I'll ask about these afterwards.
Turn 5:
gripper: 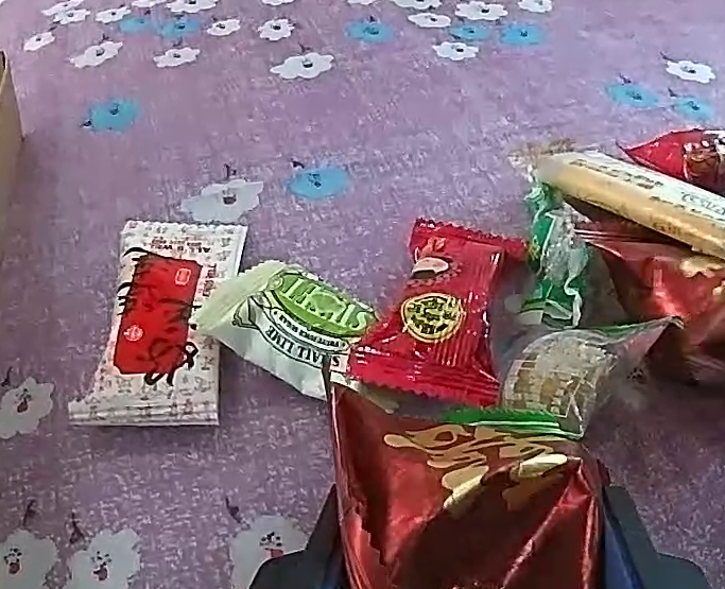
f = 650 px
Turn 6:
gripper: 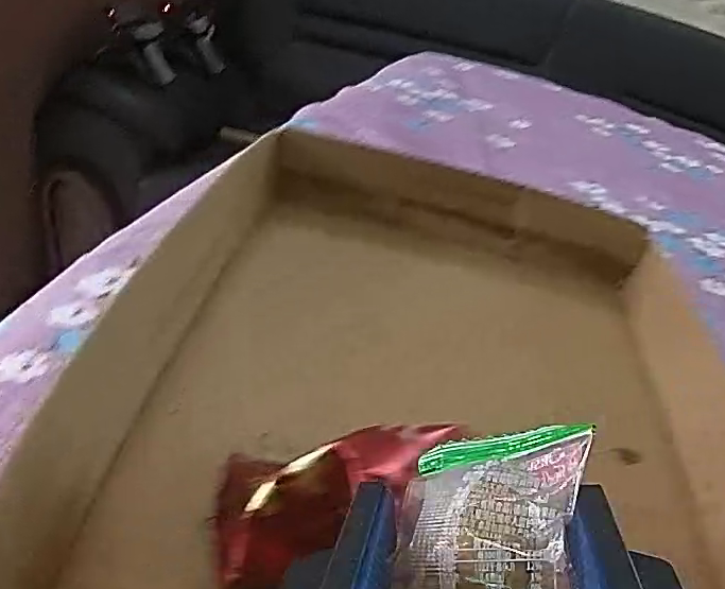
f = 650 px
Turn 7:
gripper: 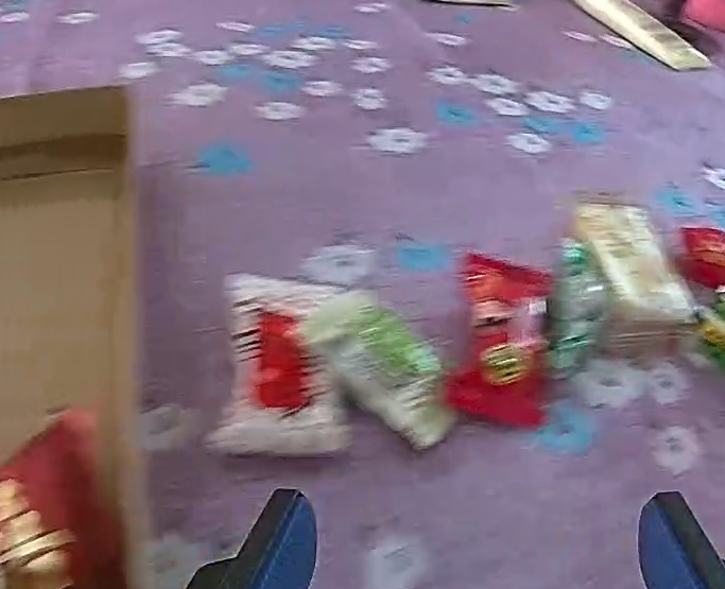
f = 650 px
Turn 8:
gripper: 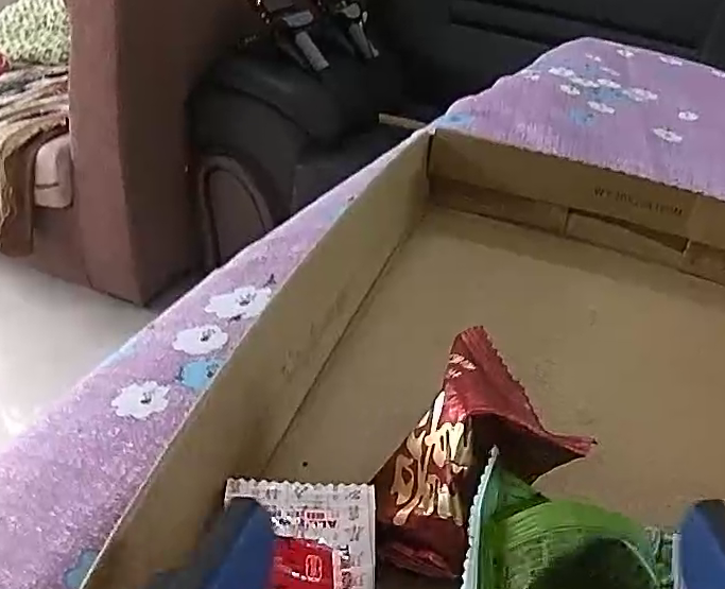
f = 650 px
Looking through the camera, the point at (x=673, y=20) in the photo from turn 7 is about 0.511m away.
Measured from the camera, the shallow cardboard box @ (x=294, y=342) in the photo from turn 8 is 0.201m away.
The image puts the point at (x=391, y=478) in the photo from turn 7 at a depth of 0.189m.
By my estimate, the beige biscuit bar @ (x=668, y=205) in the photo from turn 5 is 0.168m from the camera.
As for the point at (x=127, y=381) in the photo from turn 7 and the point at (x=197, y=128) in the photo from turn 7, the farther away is the point at (x=197, y=128) in the photo from turn 7.
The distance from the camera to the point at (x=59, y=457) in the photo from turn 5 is 0.152m.
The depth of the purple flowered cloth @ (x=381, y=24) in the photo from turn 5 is 0.306m.
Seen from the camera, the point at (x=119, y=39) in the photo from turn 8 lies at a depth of 1.097m.
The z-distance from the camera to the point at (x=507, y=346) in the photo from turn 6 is 0.265m.
